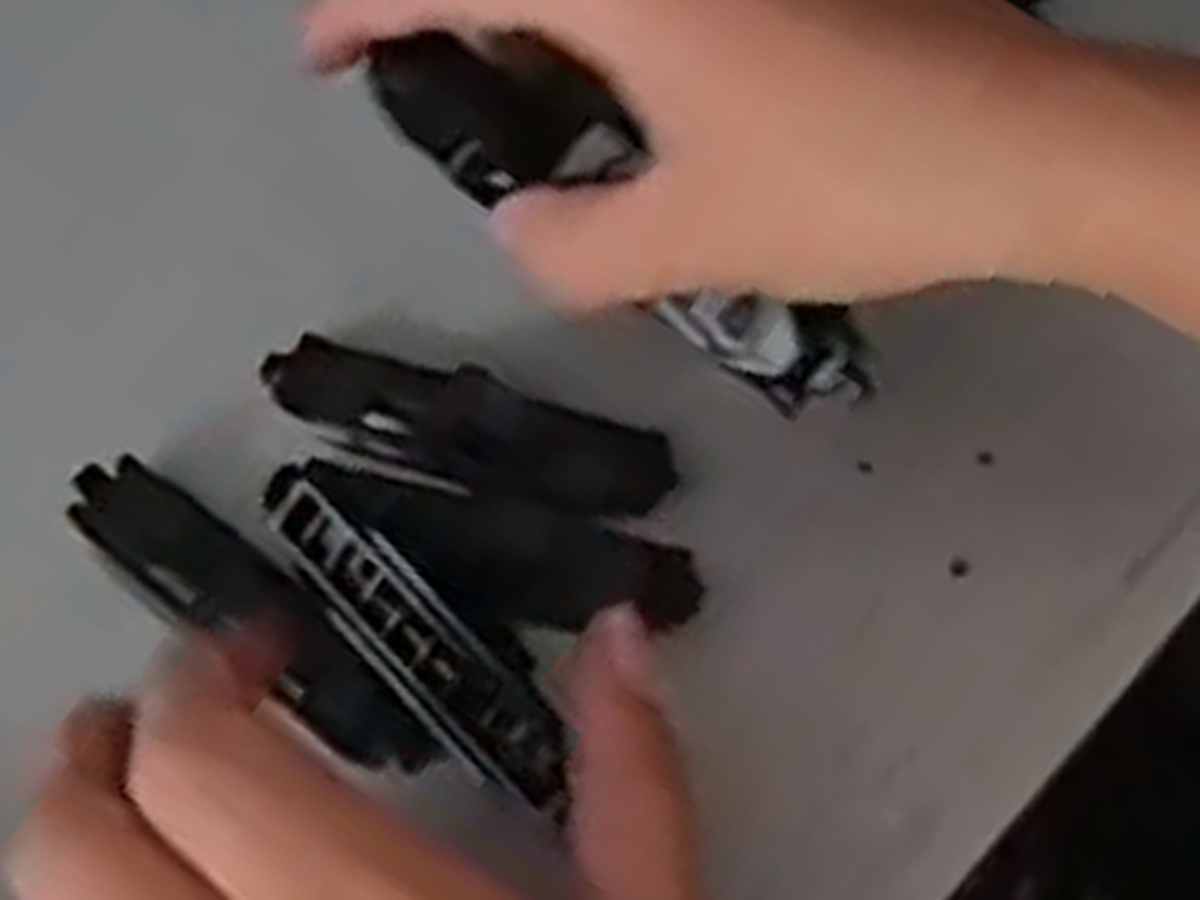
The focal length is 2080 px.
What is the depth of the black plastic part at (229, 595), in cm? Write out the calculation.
Opposite edges: (79, 471), (434, 764)
Real size ≈ 8.3 cm
Size in the image = √((434 − 79)² + (764 − 471)²) = 460 px
Depth = focal length × real size ÷ size in the image = 2080 × 8.3 ÷ 460 = 37.5 cm
